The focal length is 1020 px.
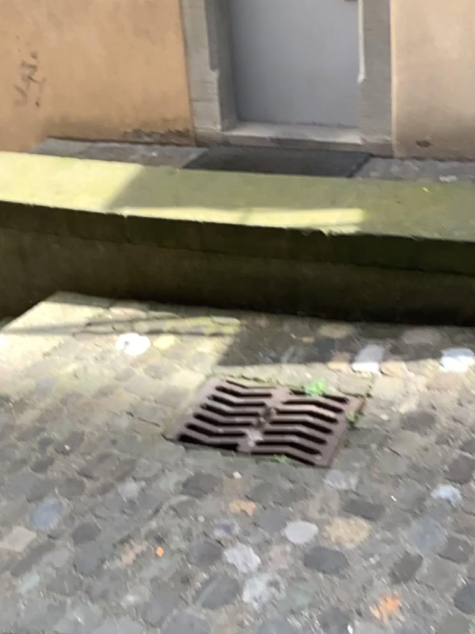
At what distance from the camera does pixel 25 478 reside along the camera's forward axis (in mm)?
2913

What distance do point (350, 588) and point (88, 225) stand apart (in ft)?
6.26

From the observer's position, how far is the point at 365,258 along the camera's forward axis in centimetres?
344

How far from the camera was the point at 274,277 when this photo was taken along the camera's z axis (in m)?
3.60

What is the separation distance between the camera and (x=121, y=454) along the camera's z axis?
299cm

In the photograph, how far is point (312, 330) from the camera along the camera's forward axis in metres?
3.55

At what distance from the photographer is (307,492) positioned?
276 cm

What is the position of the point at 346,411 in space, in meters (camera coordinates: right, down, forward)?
(0.32, 0.28, 3.10)

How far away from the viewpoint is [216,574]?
2500mm

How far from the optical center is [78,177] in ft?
13.4

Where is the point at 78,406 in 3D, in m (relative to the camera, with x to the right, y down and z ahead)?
(-0.50, 0.28, 3.25)

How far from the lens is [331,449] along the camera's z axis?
116 inches

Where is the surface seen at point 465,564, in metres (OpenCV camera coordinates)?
(0.52, 0.57, 2.45)
